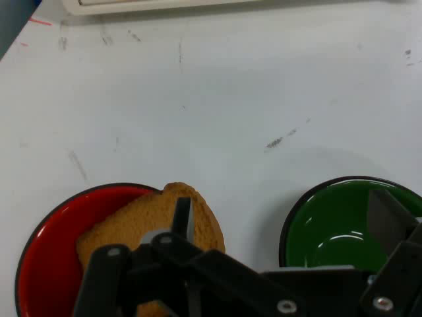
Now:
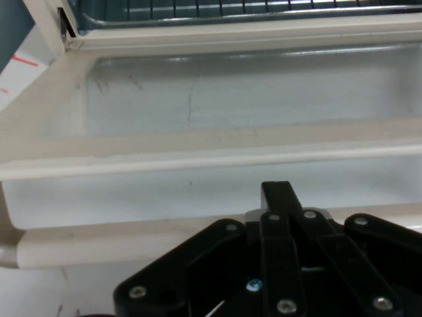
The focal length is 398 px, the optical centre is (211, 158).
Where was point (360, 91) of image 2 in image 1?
[319, 35]
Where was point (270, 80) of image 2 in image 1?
[246, 30]
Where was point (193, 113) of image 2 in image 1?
[184, 56]
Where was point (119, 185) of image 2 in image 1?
[125, 111]
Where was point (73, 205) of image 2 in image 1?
[88, 127]
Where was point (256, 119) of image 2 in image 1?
[235, 58]
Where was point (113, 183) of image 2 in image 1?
[121, 110]
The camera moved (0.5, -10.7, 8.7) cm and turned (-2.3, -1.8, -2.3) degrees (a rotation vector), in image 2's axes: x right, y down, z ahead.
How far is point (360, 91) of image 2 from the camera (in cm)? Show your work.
Same point in image 1: (319, 35)
Lens distortion: small
Corrected for the turn = (319, 35) rotated by (2.3, 1.8, 2.3) degrees = (339, 21)
Shift in y = 21 - 91 = -70 px
Pixels from centre = 21 - 158 = -137 px
Depth = (focal length * move down - pixels from centre * move ahead) / shift = (398 * (-10.7) - (-137) * 8.7) / (-70) = (-4258.6 - (-1191.9)) / (-70) = -3066.7 / (-70) = 43.8 cm
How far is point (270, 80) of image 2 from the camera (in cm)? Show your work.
Same point in image 1: (246, 30)
Lens distortion: small
Corrected for the turn = (246, 30) rotated by (2.3, 1.8, 2.3) degrees = (265, 13)
Shift in y = 13 - 80 = -67 px
Pixels from centre = 13 - 158 = -145 px
Depth = (focal length * move down - pixels from centre * move ahead) / shift = (398 * (-10.7) - (-145) * 8.7) / (-67) = (-4258.6 - (-1261.5)) / (-67) = -2997.1 / (-67) = 44.7 cm
